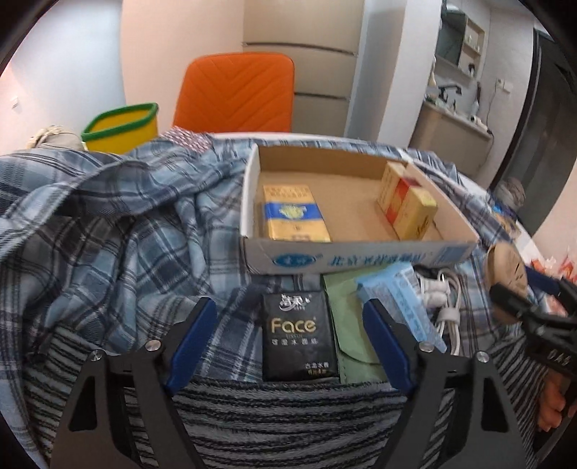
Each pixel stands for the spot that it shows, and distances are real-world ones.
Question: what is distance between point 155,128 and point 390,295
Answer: 15.6 in

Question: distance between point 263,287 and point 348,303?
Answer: 2.5 in

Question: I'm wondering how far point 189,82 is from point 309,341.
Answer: 28.0 in

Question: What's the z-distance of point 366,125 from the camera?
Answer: 48.3 in

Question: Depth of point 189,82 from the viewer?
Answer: 19.2 in

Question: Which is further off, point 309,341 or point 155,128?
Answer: point 155,128

